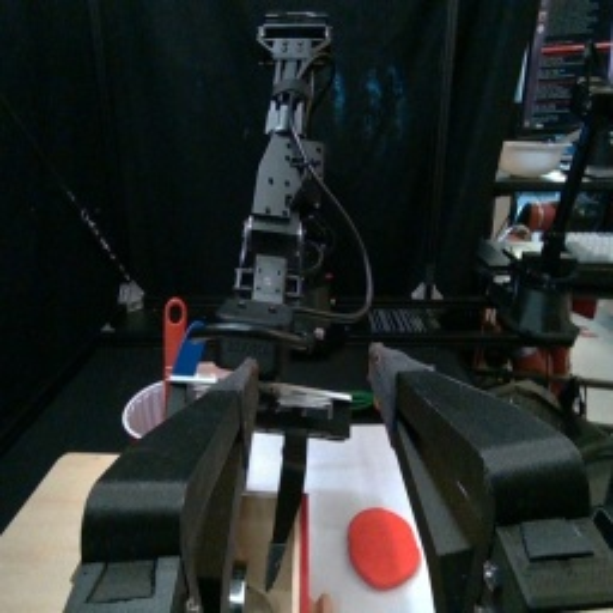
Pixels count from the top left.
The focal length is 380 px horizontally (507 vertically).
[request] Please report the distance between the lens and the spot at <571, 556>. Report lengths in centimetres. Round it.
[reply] ~7 centimetres.
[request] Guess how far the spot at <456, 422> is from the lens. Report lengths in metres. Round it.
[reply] ~0.09 metres.
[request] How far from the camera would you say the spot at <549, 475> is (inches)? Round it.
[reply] ~3 inches.
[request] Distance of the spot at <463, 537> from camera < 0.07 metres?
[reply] No.
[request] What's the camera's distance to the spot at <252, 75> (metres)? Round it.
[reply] ~0.79 metres.
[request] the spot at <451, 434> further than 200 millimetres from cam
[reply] No.
